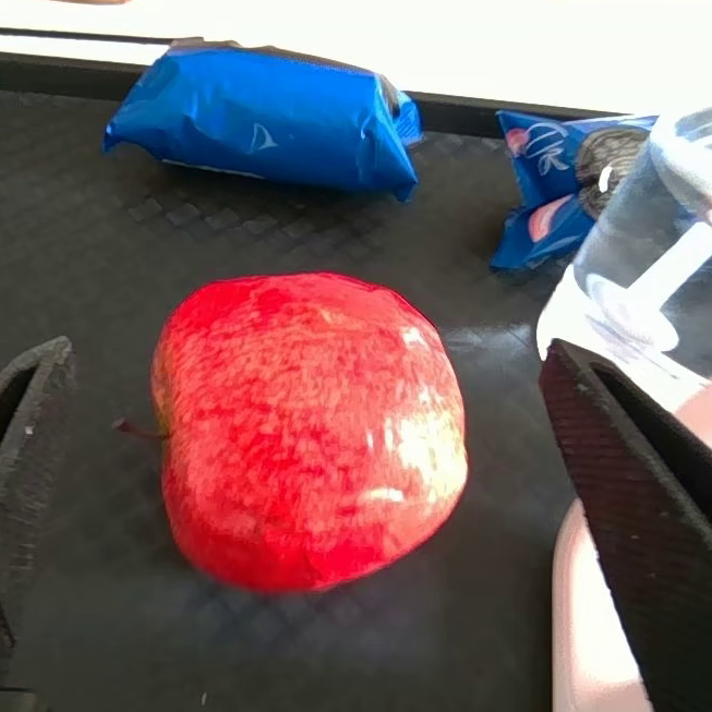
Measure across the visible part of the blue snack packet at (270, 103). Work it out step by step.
Real size ~ 4.9 cm
Opposite edges: (258, 178), (279, 55)
Size in the image = sqrt((279 - 258)**2 + (178 - 55)**2) = 125 px
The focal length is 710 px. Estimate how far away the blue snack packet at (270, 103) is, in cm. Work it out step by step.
Distance = focal length * real size / size in the image = 710 * 4.9 / 125 = 27.8 cm
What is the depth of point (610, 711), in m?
0.17
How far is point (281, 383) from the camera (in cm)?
15.9
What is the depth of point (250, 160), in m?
0.28
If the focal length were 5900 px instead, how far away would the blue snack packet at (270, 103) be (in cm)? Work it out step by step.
Distance = focal length * real size / size in the image = 5900 * 4.9 / 125 = 231.3 cm
